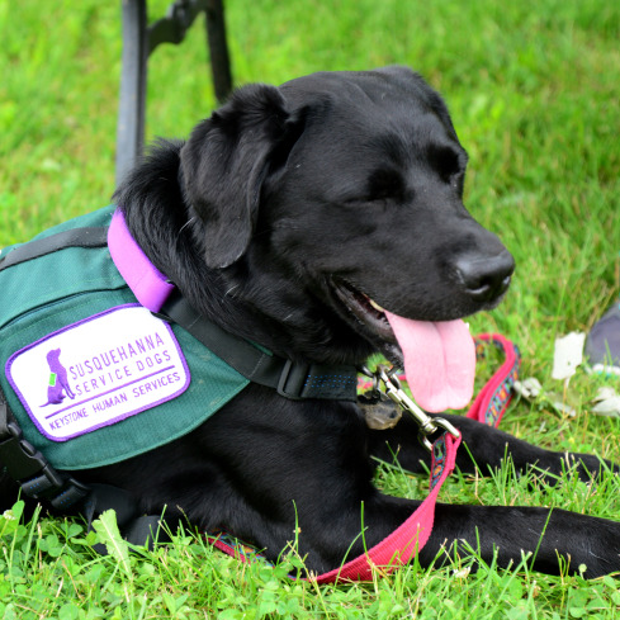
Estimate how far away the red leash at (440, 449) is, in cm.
160.1
